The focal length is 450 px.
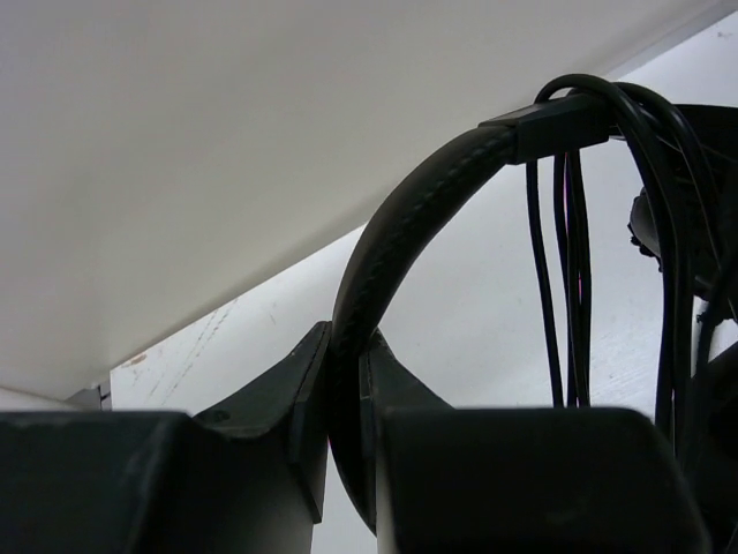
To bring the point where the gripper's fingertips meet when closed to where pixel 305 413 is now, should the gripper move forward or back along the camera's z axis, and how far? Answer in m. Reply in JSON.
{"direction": "back", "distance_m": 0.069}

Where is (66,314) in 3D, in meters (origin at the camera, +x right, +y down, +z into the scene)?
(-0.401, 0.041, 0.585)

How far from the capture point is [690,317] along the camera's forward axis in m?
0.116

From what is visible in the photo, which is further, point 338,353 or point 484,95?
point 484,95

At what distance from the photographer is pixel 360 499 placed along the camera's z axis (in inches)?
4.53

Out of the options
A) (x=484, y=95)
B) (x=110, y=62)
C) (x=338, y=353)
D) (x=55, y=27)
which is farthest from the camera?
(x=484, y=95)

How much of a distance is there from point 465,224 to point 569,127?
486 millimetres

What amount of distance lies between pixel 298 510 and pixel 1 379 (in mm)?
769

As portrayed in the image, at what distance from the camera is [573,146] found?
113mm

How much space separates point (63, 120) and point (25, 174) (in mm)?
73

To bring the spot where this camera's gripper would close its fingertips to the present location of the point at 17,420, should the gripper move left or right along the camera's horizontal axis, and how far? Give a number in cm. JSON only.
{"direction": "left", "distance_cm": 2.1}

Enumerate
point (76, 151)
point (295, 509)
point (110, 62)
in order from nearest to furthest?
1. point (295, 509)
2. point (110, 62)
3. point (76, 151)

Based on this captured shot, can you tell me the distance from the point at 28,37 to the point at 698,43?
73.6 centimetres

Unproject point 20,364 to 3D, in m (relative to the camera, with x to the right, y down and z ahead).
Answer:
(-0.494, 0.113, 0.626)

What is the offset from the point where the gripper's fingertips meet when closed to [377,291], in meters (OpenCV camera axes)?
(0.007, -0.014, -0.038)

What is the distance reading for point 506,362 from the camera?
50.0 cm

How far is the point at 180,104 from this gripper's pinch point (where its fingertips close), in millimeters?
383

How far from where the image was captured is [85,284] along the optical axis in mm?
558

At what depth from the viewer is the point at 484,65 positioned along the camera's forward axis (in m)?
0.539

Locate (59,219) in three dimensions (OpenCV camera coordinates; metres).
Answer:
(-0.334, -0.068, 0.477)

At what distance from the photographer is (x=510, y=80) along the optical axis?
57.3cm

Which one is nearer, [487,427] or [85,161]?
[487,427]

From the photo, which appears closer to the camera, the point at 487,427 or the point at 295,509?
the point at 487,427

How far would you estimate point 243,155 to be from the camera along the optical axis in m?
0.503

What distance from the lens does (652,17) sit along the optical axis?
58.4 centimetres

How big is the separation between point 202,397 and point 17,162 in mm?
355

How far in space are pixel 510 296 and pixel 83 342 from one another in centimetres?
59.1
